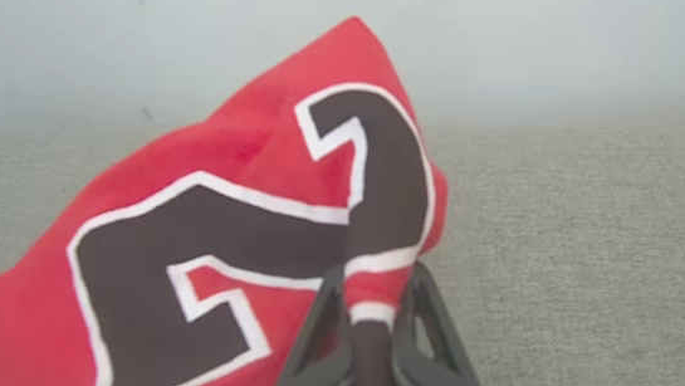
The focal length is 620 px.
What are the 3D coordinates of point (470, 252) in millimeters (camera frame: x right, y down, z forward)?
(45, 20, 210)

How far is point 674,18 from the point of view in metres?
0.362

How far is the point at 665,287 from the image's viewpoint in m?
0.188

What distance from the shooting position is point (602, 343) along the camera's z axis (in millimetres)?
174

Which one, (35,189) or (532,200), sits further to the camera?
(35,189)

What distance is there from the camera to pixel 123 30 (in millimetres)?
421

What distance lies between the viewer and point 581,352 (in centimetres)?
17.2

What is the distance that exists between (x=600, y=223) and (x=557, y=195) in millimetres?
21

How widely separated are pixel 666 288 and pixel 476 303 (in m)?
0.063

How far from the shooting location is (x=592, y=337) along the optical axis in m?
0.176

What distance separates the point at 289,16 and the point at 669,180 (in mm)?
254

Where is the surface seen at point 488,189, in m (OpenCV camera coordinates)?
(0.058, -0.002, 0.238)

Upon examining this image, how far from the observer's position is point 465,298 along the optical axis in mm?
193

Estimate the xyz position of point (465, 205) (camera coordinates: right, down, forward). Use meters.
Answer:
(0.047, 0.005, 0.231)

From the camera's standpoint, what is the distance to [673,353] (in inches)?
6.66

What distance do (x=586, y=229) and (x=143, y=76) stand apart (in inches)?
13.00

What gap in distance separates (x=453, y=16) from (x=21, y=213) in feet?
0.855

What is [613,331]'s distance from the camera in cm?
17.7
